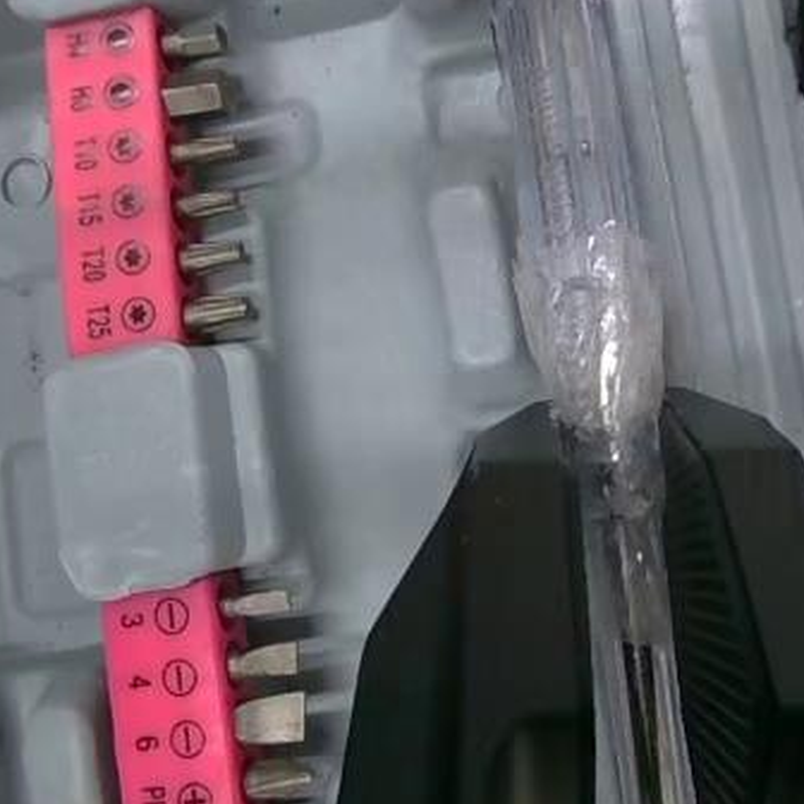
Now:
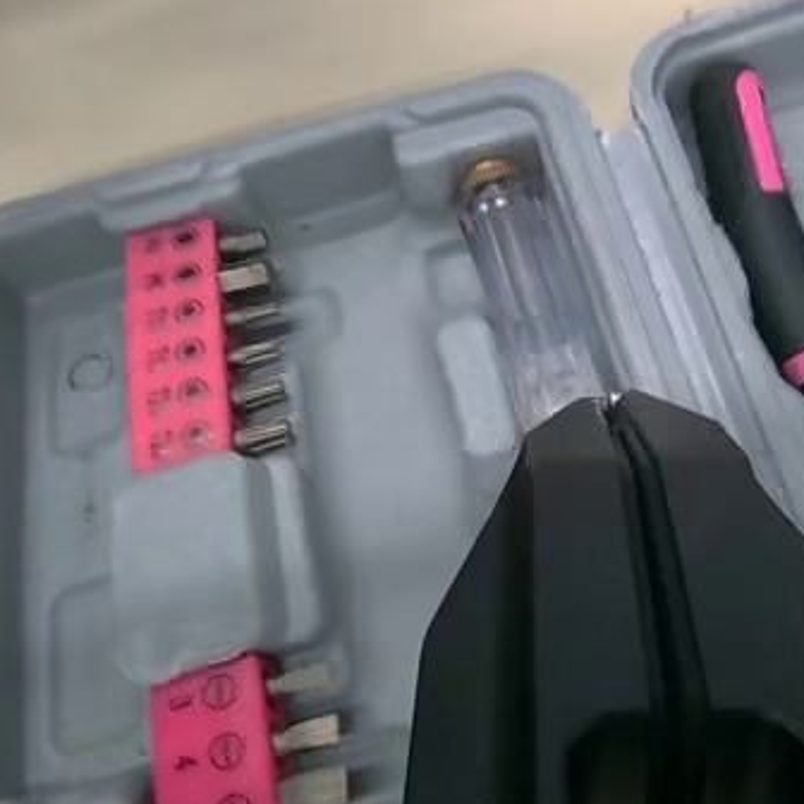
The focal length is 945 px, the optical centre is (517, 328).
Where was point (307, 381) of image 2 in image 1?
[274, 233]
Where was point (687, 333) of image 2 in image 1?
[738, 257]
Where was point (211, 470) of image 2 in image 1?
[155, 366]
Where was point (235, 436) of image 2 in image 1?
[185, 314]
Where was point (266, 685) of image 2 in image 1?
[222, 608]
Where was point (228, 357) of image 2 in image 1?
[175, 209]
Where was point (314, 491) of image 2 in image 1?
[279, 380]
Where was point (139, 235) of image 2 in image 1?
[60, 29]
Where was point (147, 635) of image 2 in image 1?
[91, 545]
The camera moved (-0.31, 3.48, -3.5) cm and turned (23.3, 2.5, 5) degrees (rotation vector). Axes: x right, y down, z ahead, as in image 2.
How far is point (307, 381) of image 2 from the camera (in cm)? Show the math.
Match in image 1: (274, 233)
Lens distortion: small
Corrected for the turn = (274, 233) rotated by (-23.3, -2.5, -5) degrees = (226, 654)
Shift in y = 654 - 381 = 273 px
Pixels from centre = 654 - 328 = 326 px
Depth = (focal length × move down - pixels from centre × move ahead) / shift = (945 × 3.48 - 326 × (-3.5)) / 273 = (3288.6 - (-1141)) / 273 = 4429.6 / 273 = 16.2 cm
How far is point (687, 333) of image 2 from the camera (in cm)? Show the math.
Match in image 1: (738, 257)
Lens distortion: small
Corrected for the turn = (738, 257) rotated by (-23.3, -2.5, -5) degrees = (714, 633)
Shift in y = 633 - 333 = 300 px
Pixels from centre = 633 - 328 = 305 px
Depth = (focal length × move down - pixels from centre × move ahead) / shift = (945 × 3.48 - 305 × (-3.5)) / 300 = (3288.6 - (-1067.5)) / 300 = 4356.1 / 300 = 14.5 cm
